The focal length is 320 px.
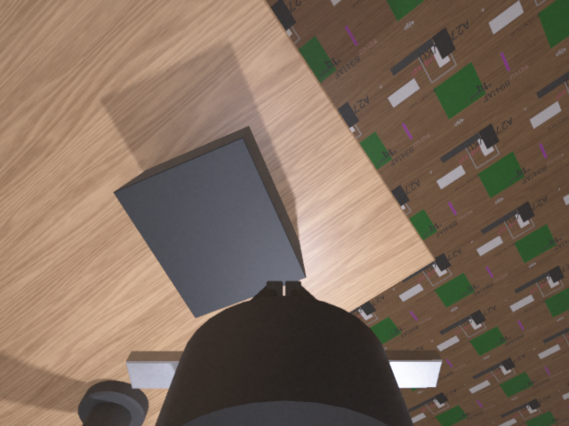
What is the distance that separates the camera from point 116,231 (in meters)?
0.357

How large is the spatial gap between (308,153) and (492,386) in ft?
5.916

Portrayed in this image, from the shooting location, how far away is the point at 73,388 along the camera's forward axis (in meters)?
0.442

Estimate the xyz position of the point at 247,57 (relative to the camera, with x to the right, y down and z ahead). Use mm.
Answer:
(-35, -146, 297)

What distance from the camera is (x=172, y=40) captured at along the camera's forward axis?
0.948 ft

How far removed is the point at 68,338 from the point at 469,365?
1.659m

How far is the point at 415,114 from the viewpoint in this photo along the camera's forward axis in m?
1.042

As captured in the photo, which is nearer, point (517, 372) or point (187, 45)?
point (187, 45)

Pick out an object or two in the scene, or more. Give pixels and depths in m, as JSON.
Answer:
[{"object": "box", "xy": [215, 223], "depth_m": 0.274}]

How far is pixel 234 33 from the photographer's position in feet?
0.948

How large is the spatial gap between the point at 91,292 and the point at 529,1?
1319 mm

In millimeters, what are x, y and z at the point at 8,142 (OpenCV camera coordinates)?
(-276, -71, 316)

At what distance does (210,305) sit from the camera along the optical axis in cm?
30.6

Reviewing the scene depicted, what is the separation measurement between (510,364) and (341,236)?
5.397ft

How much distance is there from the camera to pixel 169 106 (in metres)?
0.310

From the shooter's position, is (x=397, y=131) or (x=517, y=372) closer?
(x=397, y=131)

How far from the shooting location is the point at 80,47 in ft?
0.945

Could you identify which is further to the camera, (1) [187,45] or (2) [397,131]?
(2) [397,131]
